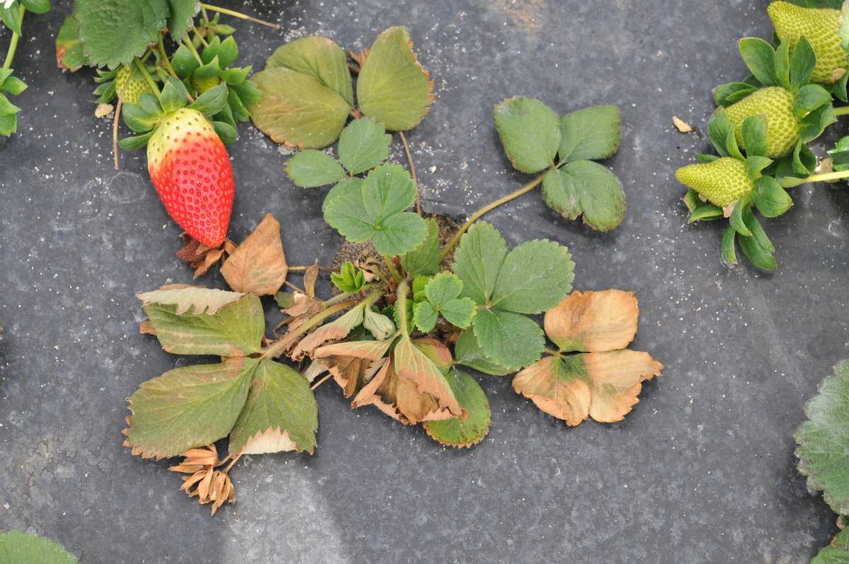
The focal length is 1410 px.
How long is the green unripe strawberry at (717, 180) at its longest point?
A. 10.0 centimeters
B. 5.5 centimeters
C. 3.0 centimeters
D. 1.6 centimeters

C. 3.0 centimeters

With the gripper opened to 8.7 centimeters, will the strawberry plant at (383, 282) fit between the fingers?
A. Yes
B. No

B. No

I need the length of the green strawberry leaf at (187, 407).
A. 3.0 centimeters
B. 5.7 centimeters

B. 5.7 centimeters

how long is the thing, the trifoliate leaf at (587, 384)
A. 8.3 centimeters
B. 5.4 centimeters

B. 5.4 centimeters

